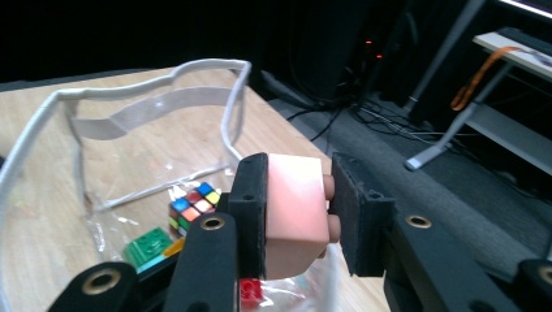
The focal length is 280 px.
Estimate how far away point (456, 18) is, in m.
1.735
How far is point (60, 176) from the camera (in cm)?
38.9
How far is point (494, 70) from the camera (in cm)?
152.8
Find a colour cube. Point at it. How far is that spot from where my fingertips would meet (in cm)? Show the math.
Where the fingertips would meet: at (297, 172), depth ≈ 11.2 cm
Colour cube: at (194, 204), depth ≈ 33.7 cm
Ahead = object depth − fingertip depth = 33.7 − 11.2 = 22.5 cm
Right of the fingertips ≈ -10.5 cm
Down from the fingertips ≈ 5.1 cm
Distance = √(ahead² + right² + down²) = √(22.5² + (-10.5)² + 5.1²) = 25.3 cm
